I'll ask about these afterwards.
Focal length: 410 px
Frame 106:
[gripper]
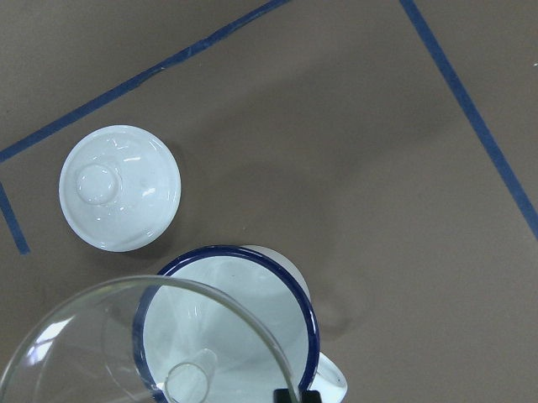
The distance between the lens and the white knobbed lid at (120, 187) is 0.31 metres.
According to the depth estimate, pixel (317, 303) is 0.32 metres from the camera.
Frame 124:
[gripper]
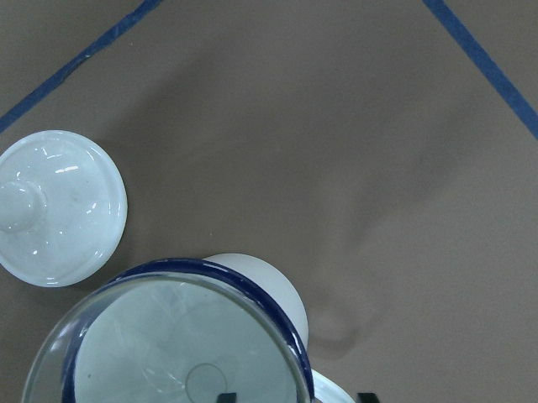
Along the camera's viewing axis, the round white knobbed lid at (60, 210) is 0.26 metres out.
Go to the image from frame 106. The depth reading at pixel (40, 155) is 0.35 metres.
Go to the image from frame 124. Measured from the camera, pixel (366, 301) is 0.25 metres away.
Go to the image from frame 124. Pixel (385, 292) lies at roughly 0.25 metres from the camera.
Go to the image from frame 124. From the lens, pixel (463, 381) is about 0.24 metres away.
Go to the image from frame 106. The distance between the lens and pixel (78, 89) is 0.35 metres.
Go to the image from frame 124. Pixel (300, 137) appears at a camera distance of 0.26 metres.
